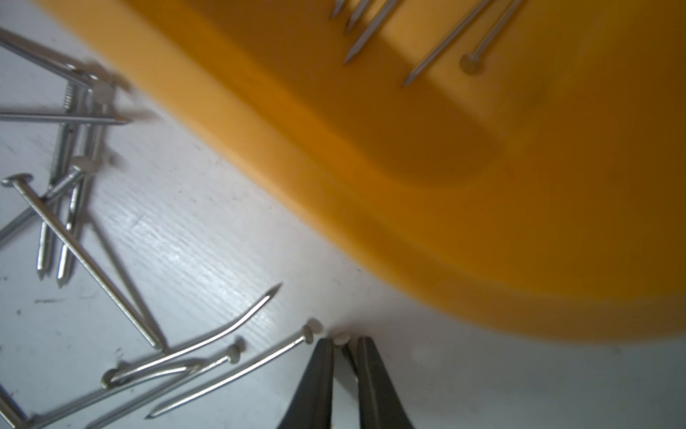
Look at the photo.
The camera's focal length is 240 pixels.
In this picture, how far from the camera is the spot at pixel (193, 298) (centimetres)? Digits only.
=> 8.7
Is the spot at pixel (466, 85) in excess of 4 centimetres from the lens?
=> Yes
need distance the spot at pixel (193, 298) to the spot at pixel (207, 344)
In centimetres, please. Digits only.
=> 1.7
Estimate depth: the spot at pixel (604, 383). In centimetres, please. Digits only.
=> 9.6
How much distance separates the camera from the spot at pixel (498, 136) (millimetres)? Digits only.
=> 83
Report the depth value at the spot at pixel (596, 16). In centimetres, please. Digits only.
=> 7.8
